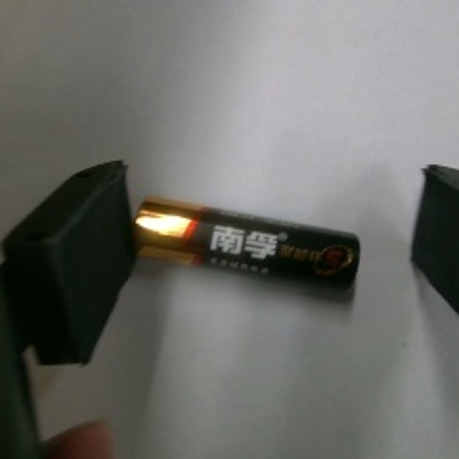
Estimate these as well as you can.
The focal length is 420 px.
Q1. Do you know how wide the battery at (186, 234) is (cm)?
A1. Approx. 1.2 cm

